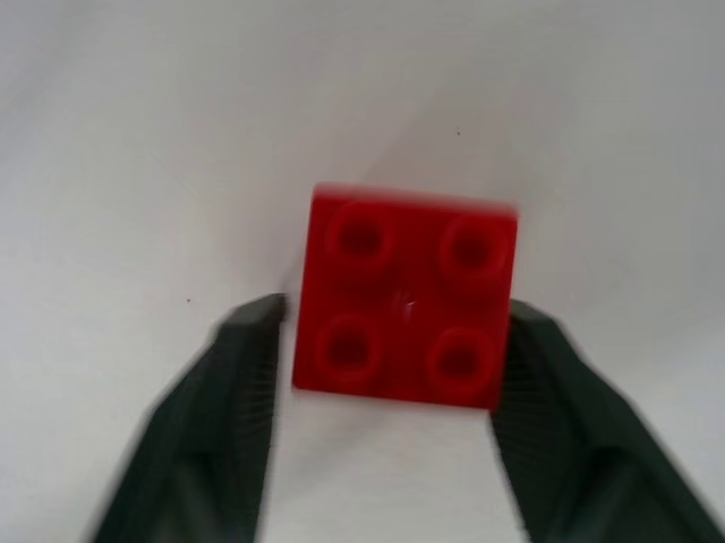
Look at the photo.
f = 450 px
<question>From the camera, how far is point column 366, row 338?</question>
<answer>7.3 cm</answer>
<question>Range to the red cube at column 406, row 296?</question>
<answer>7.4 cm</answer>
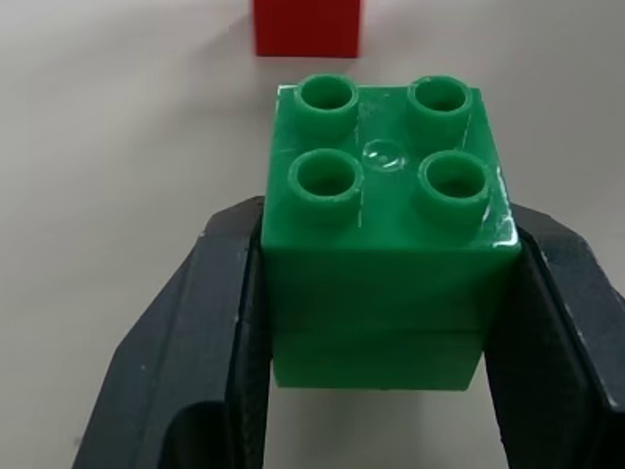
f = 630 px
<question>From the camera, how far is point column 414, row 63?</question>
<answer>19.2 cm</answer>
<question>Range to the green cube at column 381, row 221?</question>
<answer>7.9 cm</answer>
